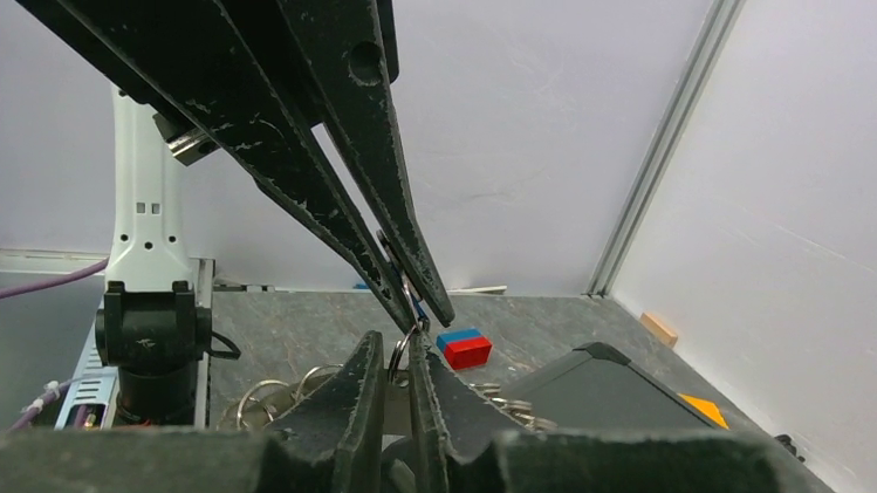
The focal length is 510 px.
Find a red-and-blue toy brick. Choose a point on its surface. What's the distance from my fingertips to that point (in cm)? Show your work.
Where the fingertips would meet: at (396, 339), depth ≈ 15.0 cm
Red-and-blue toy brick: at (464, 346), depth ≈ 64.9 cm
Forward = object depth - fingertip depth = 64.9 - 15.0 = 49.9 cm
Right of the fingertips ≈ 8.2 cm
Down from the fingertips ≈ 6.4 cm
Distance = √(forward² + right² + down²) = √(49.9² + 8.2² + 6.4²) = 51.0 cm
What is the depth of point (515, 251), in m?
0.917
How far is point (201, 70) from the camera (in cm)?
9.5
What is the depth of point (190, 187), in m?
0.698
